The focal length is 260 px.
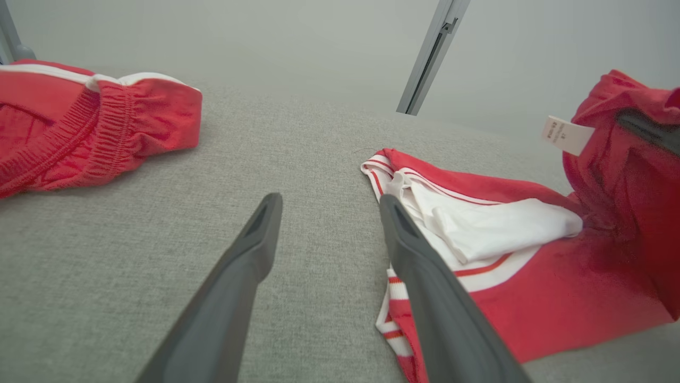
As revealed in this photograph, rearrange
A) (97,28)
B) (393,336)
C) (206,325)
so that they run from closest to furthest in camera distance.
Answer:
1. (206,325)
2. (393,336)
3. (97,28)

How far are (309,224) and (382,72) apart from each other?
596 mm

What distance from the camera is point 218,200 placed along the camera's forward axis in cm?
18.7

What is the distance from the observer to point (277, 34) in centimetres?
60.9

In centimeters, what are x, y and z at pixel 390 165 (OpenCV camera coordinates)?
(4.7, -1.8, 24.1)

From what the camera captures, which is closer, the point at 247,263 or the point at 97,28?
the point at 247,263

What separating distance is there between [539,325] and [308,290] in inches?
5.89

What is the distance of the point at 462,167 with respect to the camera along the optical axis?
0.30 metres

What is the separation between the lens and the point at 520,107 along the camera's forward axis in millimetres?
739

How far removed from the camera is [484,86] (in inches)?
27.66

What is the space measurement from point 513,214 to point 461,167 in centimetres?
10.4

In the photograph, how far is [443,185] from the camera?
23.5 cm

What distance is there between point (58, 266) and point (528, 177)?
43.5cm

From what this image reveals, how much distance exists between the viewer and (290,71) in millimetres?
665

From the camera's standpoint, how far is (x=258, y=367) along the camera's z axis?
122mm

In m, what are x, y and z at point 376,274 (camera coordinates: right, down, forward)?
(0.024, 0.059, 0.171)

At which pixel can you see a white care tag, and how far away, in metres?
[567,135], 0.205 metres

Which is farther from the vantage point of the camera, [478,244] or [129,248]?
[478,244]
